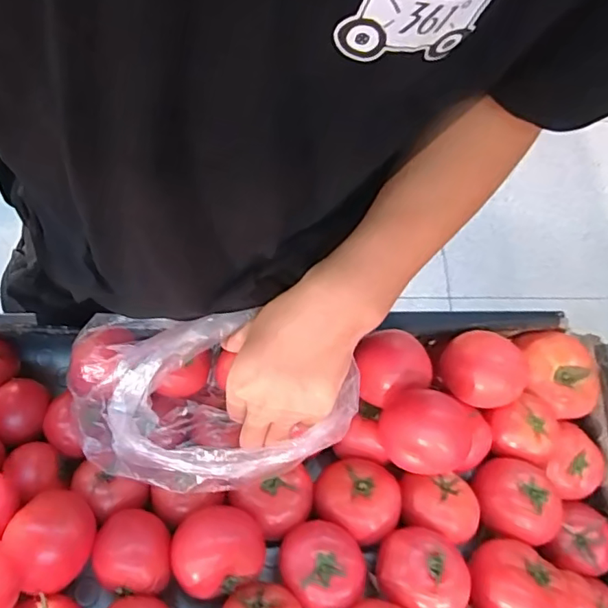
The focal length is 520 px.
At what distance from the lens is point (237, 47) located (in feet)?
0.70

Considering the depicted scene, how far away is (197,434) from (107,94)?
0.33 m

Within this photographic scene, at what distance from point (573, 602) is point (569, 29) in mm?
431

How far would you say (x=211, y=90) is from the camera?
0.23m

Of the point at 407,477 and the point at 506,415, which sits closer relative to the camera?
the point at 407,477

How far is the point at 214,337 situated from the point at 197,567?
0.18 meters

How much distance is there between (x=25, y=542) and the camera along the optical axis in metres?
0.37

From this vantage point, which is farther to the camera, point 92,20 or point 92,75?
point 92,75

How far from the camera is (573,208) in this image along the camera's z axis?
1.80 metres

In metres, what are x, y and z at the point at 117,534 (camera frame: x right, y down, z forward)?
(-0.151, 0.184, 0.402)

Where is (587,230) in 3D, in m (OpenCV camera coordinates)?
(0.827, -0.227, 1.770)

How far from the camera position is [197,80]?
0.23m

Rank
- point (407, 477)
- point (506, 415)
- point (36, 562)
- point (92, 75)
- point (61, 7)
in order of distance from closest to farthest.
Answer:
point (61, 7) → point (92, 75) → point (36, 562) → point (407, 477) → point (506, 415)

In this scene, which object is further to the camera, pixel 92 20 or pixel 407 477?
pixel 407 477

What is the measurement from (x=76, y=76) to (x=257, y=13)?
8.8 centimetres

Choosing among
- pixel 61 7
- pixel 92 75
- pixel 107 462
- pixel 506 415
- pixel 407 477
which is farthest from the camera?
pixel 506 415

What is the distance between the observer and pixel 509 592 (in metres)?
0.46

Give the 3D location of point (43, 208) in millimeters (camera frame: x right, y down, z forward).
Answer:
(-211, -77, 385)

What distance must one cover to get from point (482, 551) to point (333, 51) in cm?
42.5

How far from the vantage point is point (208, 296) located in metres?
0.39

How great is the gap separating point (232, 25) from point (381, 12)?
0.203ft

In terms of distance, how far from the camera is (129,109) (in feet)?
0.76

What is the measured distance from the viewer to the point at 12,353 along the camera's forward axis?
50.2cm
